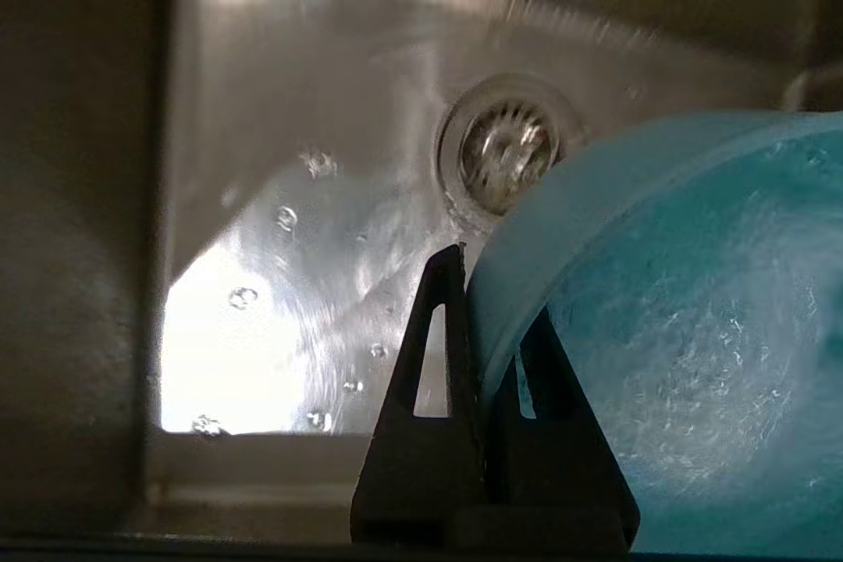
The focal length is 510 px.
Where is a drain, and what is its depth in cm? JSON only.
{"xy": [513, 129], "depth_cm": 37.6}
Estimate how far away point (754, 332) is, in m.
0.15
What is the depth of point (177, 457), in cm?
35.2
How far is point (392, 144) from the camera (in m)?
0.36
